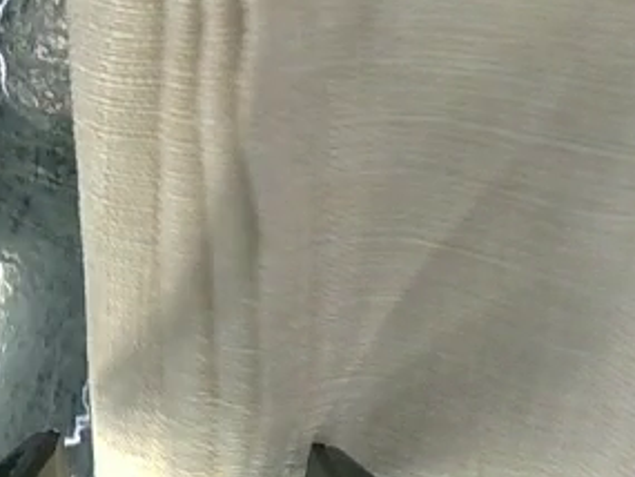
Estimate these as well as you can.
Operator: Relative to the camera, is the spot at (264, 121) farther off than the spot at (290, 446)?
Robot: No.
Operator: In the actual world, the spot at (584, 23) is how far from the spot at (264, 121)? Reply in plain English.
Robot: About 1.7 inches.
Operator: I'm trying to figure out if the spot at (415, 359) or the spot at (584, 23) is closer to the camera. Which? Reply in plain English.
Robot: The spot at (584, 23).
